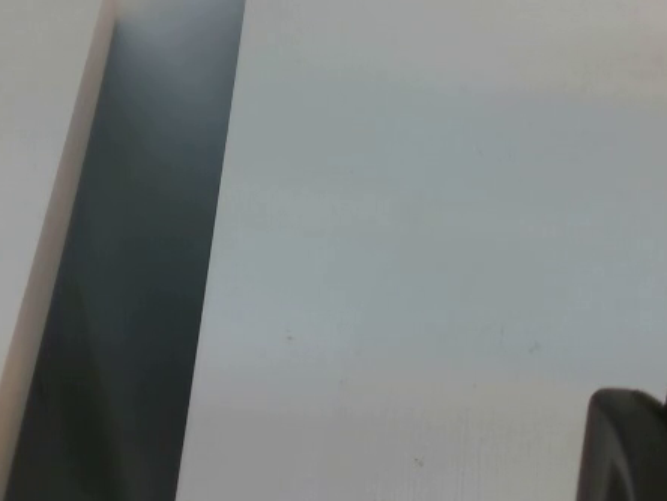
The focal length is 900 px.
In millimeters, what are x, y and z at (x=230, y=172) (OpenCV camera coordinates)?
(-52, -39, 450)

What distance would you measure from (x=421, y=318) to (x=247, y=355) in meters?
0.077

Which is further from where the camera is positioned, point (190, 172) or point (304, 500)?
point (190, 172)

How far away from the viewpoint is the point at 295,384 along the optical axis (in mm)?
370

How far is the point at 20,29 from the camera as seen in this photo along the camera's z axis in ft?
1.791

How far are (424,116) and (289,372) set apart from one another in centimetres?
17.5

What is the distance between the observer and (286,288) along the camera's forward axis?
402mm

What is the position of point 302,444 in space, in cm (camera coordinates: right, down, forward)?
(-1.2, 7.5, 35.3)

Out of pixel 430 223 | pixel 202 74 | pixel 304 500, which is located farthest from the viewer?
pixel 202 74

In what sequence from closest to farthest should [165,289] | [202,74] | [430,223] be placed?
1. [430,223]
2. [202,74]
3. [165,289]

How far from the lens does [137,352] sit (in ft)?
2.677

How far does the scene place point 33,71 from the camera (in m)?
0.517

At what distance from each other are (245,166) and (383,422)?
0.158 m

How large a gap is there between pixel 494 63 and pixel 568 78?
0.041m

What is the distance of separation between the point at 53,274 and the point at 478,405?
0.706 feet

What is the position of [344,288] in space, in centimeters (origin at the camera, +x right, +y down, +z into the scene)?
(0.5, 1.7, 40.3)

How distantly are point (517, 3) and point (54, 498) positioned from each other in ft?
1.788

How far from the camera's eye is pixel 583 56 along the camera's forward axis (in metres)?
0.512

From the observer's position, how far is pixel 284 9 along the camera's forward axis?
0.549 meters

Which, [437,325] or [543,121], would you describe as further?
[543,121]

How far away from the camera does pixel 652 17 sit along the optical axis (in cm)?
53.8

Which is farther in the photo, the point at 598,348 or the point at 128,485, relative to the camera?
the point at 128,485

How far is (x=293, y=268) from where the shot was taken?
40.9 centimetres
